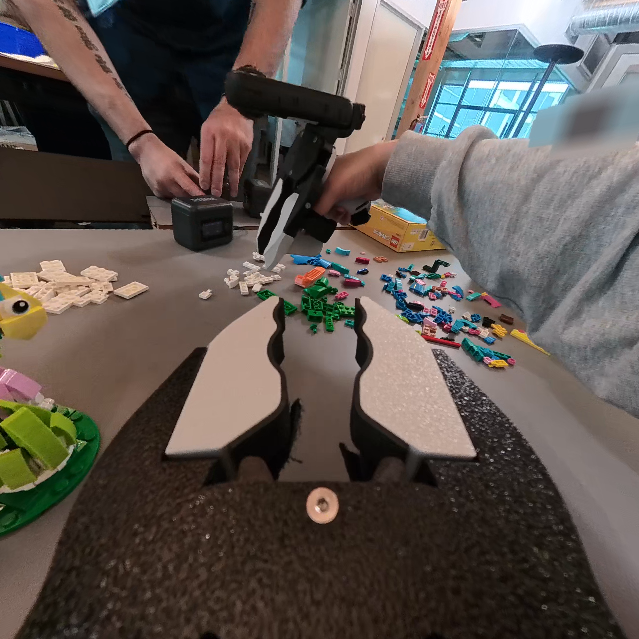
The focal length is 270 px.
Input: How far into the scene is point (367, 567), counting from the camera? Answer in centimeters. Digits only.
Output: 4.2
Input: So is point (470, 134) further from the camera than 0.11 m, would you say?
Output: yes
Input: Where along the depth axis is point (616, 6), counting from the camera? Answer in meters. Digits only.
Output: 3.168
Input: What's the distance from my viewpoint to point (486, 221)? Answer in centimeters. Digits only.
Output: 22.5
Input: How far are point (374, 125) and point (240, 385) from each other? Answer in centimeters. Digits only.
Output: 545.2
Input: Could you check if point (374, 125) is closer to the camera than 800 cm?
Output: yes
